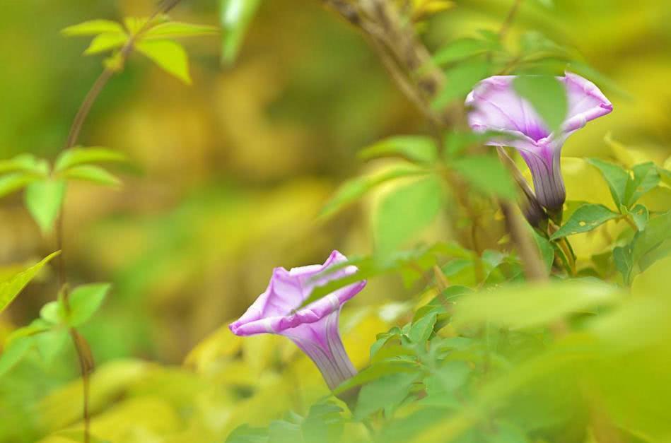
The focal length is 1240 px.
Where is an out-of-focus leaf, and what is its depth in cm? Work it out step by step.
Position in the image: (533, 303)
Edge pixels: (455, 313), (619, 292)
Size in the image = √((619 − 455)² + (313 − 292)²) = 165 px
Physical size ≈ 5.3 cm
Depth = focal length × physical size ÷ size in the image = 1240 × 5.3 ÷ 165 = 39.8 cm
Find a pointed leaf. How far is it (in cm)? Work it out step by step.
Position in the image: (403, 148)
Edge pixels: (359, 151), (437, 148)
Size in the image = √((437 − 359)² + (151 − 148)²) = 78 px
Physical size ≈ 3.0 cm
Depth = focal length × physical size ÷ size in the image = 1240 × 3.0 ÷ 78 = 47.7 cm
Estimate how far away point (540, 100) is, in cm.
45.0
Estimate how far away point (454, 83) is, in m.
0.49
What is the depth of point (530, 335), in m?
0.57
